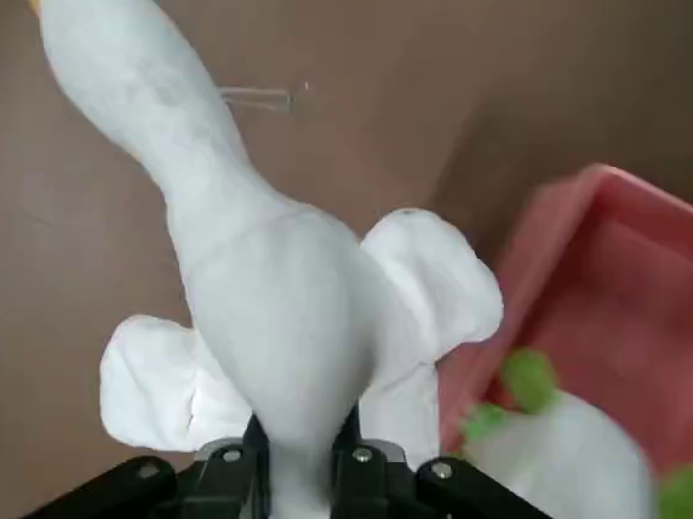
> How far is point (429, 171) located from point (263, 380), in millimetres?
~319 millimetres.
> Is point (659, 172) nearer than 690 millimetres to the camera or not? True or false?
True.
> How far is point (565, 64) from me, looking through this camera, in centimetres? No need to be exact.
~40 centimetres.
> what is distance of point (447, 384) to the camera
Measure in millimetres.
~391 millimetres.
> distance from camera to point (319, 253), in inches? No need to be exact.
~5 inches.
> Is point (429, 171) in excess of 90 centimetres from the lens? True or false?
False.
